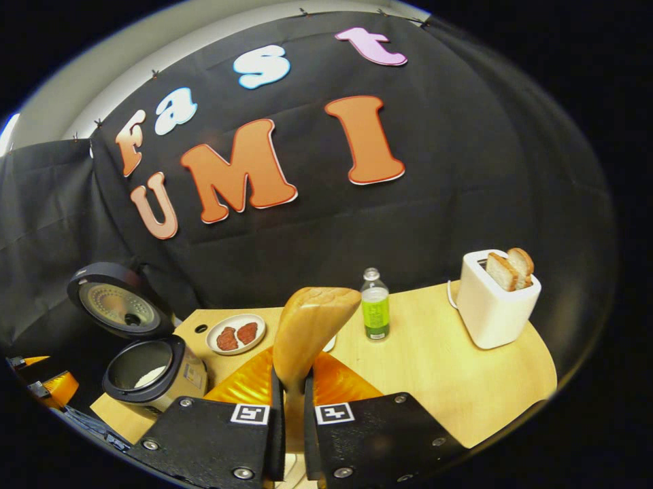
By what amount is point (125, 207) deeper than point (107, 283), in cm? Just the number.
45.3
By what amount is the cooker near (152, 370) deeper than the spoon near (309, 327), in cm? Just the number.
24.3
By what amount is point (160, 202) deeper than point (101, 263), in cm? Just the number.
43.1
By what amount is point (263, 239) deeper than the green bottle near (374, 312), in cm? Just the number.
25.0
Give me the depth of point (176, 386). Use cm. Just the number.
22.4
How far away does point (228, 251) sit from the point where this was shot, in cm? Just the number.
69.4
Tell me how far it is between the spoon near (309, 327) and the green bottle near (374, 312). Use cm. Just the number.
36.7
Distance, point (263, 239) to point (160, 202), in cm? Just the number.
47.7
